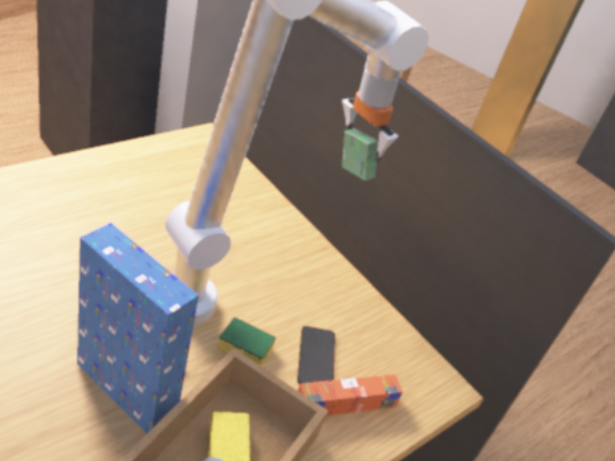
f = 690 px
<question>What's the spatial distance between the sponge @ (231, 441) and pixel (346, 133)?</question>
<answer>Roughly 2 feet</answer>
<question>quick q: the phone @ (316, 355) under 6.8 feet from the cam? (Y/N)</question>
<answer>Y</answer>
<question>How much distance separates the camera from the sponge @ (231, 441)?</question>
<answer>Roughly 4 feet</answer>
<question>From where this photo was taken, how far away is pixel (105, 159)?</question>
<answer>Roughly 5 feet</answer>
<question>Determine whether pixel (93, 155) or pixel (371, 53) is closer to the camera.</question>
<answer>Pixel (371, 53)</answer>
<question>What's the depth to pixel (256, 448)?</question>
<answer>Roughly 4 feet</answer>
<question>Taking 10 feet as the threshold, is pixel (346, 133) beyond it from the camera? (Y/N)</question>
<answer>N</answer>
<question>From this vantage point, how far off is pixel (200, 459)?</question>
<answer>Roughly 4 feet</answer>
